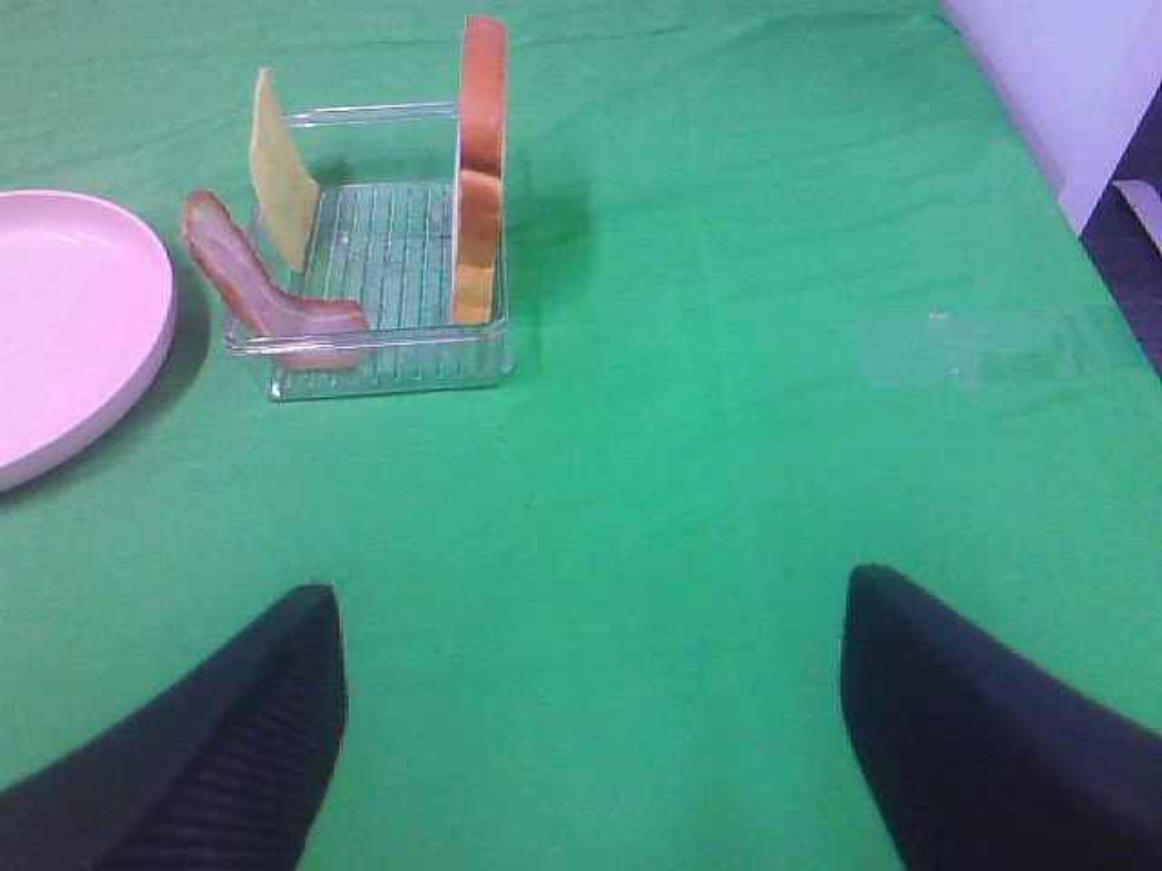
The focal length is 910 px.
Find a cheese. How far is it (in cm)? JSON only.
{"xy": [282, 167], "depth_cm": 51.5}
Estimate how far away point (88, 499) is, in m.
0.420
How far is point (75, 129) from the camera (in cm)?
59.8
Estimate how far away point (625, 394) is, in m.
0.455
